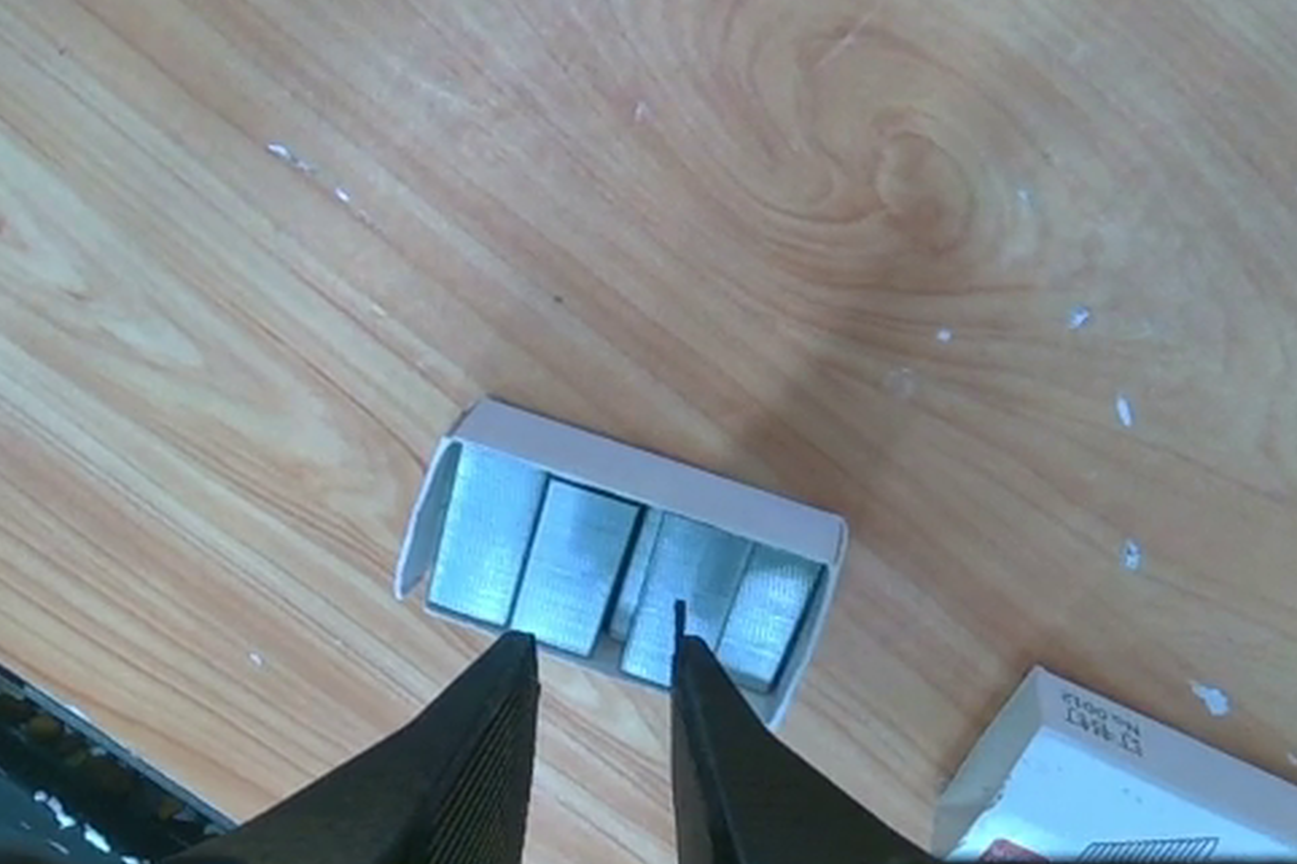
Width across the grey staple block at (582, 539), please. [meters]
0.012 meters.
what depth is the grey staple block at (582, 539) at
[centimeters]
15.8 centimeters.
